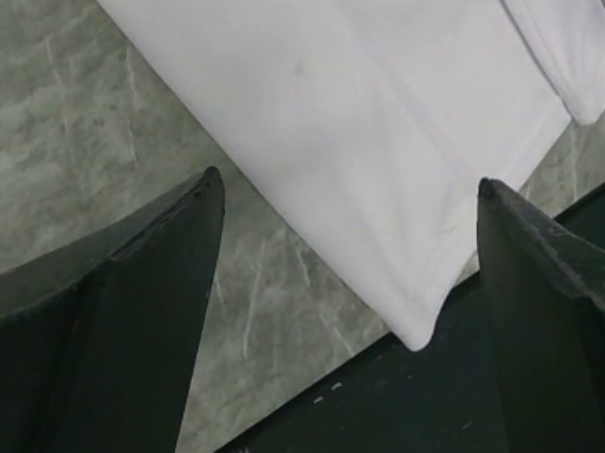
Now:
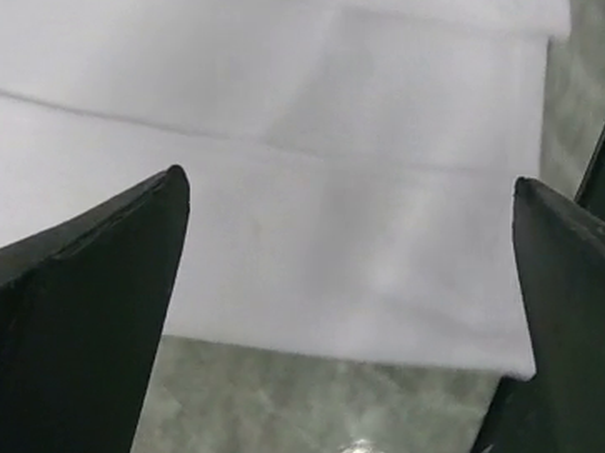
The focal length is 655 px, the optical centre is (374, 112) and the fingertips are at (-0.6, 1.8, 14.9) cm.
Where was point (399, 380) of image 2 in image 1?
[313, 279]
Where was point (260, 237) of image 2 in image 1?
[298, 76]
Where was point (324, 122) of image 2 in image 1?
[403, 38]
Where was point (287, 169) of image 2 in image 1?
[355, 47]
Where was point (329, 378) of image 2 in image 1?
[265, 234]
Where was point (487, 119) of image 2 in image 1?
[502, 136]
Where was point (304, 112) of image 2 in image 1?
[396, 18]
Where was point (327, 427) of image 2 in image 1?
[236, 272]
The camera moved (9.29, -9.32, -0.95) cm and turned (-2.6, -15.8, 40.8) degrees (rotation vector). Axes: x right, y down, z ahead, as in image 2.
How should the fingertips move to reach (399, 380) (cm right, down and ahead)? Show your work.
Match in image 1: (313, 279)
Lens distortion: small
With the camera's turn undone = (313, 279) rotated by (2.6, 15.8, -40.8) degrees = (598, 191)
Parallax in x = 598 - 399 = 199 px
Pixels from centre = 598 - 374 = 224 px
Depth = (focal length * move right - pixels from centre * move ahead) / parallax = (655 * 9.29 - 224 * (-0.95)) / 199 = (6084.95 - (-212.8)) / 199 = 6297.75 / 199 = 31.6 cm
Right of the camera = (x - centre x) * depth / focal length = (399 - 374) * 31.6 / 655 = 1.2 cm
Down from the camera = (y - centre y) * depth / focal length = (380 - 112) * 31.6 / 655 = 12.9 cm
Offset = (right, down, depth) - fingertips = (1.2, 12.9, 31.6) - (-0.6, 1.8, 14.9) = (1.8, 11.1, 16.7) cm
Is that point where the fingertips would close? no
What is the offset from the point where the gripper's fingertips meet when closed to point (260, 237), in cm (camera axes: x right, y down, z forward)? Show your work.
Match in image 1: (298, 76)
Lens distortion: small
With the camera's turn undone = (298, 76) rotated by (2.6, 15.8, -40.8) degrees = (449, 45)
Parallax in y = 45 - 237 = -192 px
Pixels from centre = 45 - 112 = -67 px
Depth = (focal length * move down - pixels from centre * move ahead) / parallax = (655 * (-9.32) - (-67) * (-0.95)) / (-192) = (-6104.6 - 63.65) / (-192) = -6168.25 / (-192) = 32.1 cm
Right of the camera = (x - centre x) * depth / focal length = (260 - 374) * 32.1 / 655 = -5.6 cm
Down from the camera = (y - centre y) * depth / focal length = (237 - 112) * 32.1 / 655 = 6.1 cm
Offset = (right, down, depth) - fingertips = (-5.6, 6.1, 32.1) - (-0.6, 1.8, 14.9) = (-5.0, 4.3, 17.2) cm
Is that point where the fingertips would close? no
